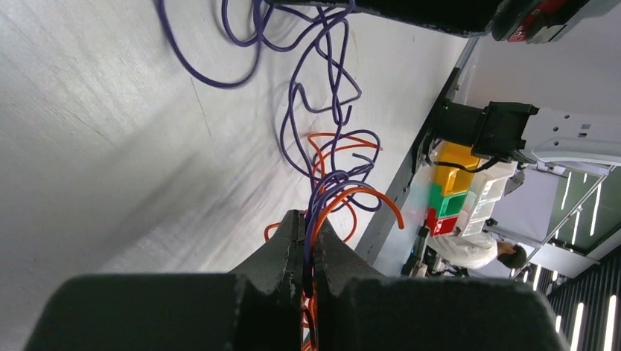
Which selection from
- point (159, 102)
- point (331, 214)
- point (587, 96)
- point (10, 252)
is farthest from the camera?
point (587, 96)

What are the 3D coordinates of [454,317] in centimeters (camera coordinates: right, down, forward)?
(1.4, 1.3, 3.0)

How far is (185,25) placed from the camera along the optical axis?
0.340 feet

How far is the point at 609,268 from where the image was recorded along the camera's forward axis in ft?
11.14

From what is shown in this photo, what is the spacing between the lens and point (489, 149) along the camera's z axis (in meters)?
0.47

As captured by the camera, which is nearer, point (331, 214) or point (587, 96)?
point (331, 214)

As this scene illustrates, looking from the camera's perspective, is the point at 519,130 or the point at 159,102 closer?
the point at 159,102

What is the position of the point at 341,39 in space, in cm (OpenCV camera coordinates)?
(1.8, -8.0, 18.9)

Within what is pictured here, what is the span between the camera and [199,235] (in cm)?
14.1

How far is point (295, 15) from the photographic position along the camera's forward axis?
0.480 feet

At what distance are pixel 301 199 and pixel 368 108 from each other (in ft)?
0.33

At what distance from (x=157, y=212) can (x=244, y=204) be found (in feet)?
0.16

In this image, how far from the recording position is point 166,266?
0.430ft

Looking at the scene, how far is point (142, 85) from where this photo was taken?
0.10 m

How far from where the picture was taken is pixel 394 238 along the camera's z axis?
0.58 m

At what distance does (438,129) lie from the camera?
0.51 metres

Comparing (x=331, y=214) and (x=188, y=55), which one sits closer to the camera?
(x=188, y=55)

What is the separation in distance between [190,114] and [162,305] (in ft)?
0.32

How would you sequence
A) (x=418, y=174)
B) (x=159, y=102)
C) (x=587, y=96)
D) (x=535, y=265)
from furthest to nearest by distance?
1. (x=535, y=265)
2. (x=587, y=96)
3. (x=418, y=174)
4. (x=159, y=102)

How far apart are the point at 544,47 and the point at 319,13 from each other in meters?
0.72

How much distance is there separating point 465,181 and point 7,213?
0.87 metres

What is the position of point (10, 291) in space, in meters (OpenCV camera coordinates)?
(-0.080, 0.031, 0.086)

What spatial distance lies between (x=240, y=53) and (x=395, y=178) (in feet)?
1.09
